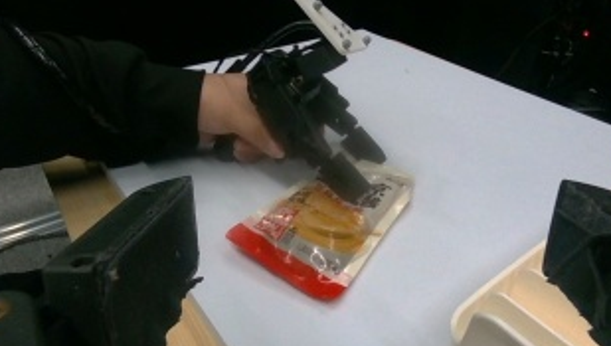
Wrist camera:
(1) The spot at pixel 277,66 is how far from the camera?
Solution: 335 millimeters
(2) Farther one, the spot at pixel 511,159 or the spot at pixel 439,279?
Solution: the spot at pixel 511,159
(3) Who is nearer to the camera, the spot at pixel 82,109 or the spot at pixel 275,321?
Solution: the spot at pixel 275,321
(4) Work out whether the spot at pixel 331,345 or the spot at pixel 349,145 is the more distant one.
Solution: the spot at pixel 349,145
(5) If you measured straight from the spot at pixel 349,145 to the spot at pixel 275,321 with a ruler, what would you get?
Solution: 180 millimeters
